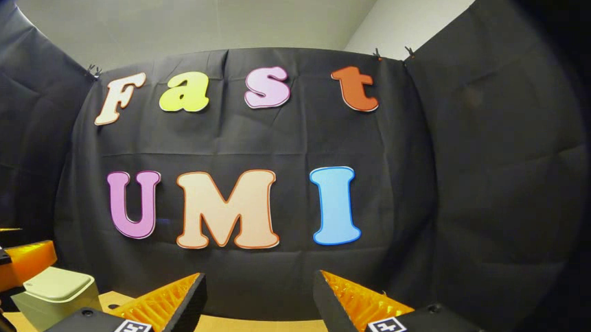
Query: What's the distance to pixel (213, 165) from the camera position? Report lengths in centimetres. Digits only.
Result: 75.4
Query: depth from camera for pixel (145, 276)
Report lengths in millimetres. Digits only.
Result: 614
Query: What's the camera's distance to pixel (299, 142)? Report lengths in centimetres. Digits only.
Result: 79.8
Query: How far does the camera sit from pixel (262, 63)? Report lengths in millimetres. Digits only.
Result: 956
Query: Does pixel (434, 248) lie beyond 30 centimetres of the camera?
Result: yes
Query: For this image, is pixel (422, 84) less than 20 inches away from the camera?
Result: no
